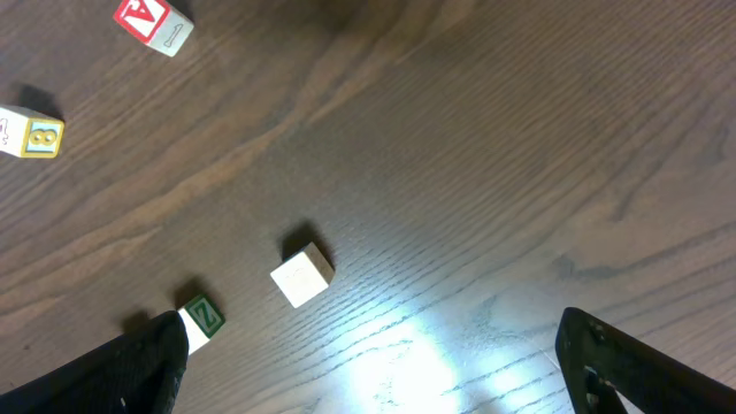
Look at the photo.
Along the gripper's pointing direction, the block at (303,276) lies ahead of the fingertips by 139 mm.
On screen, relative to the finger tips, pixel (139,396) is lower.
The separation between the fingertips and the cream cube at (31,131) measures 302 mm.
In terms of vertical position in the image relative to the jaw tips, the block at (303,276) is further up.
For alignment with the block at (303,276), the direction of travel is left.
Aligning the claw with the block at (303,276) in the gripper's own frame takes 43 mm left and 78 mm down.
